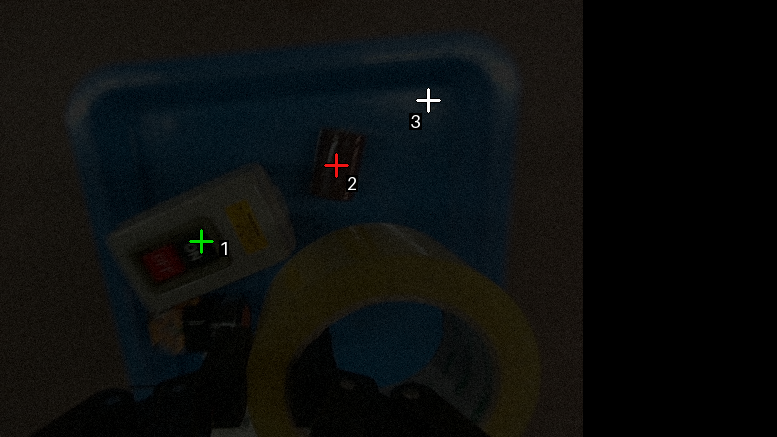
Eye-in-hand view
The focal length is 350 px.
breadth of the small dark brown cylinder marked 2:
28 millimeters.
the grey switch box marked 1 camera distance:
200 millimeters.
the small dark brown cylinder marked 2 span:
44 millimeters.
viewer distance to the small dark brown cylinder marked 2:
215 millimeters.
